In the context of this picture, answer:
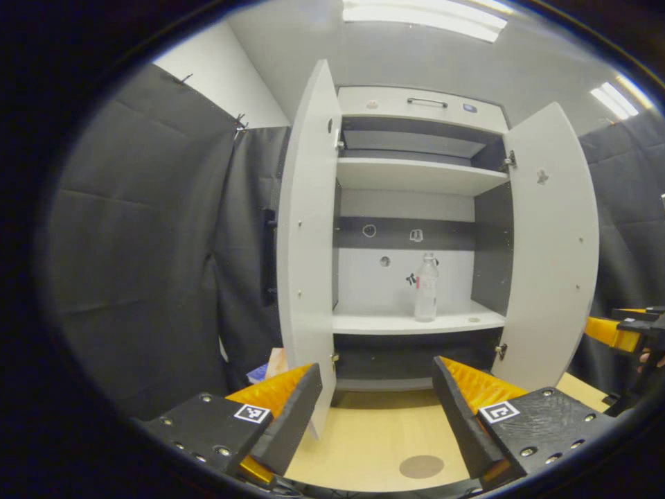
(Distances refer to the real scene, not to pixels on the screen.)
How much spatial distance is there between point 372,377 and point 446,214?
2.265ft

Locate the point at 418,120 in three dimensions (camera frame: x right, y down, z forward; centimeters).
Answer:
(22.7, -42.6, 49.8)

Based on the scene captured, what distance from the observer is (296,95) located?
68.11 inches

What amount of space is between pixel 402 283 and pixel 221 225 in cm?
92.4

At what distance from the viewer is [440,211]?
0.746 meters

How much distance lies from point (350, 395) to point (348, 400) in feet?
0.093

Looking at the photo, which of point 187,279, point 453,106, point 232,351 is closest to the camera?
point 453,106

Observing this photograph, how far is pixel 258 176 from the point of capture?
1051mm

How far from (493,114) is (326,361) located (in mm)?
925

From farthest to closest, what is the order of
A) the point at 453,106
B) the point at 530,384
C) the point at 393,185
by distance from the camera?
the point at 393,185 > the point at 453,106 > the point at 530,384

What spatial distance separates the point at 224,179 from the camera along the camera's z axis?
1.058m

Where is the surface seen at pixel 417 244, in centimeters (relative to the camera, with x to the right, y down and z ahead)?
(30.6, -2.2, 75.8)

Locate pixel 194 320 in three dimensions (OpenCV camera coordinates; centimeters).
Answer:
(-66.8, 36.3, 84.6)

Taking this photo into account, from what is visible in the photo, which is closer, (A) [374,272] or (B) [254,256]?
(A) [374,272]

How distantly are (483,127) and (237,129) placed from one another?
4.271 feet

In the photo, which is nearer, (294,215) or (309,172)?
(294,215)

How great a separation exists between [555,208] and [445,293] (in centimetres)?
55.6

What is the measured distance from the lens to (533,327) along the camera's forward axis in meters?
0.328

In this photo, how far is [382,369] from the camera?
572mm

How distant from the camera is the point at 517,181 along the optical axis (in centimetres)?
41.9

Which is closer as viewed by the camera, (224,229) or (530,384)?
(530,384)

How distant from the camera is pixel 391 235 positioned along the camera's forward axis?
2.524 feet

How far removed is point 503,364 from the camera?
0.410m
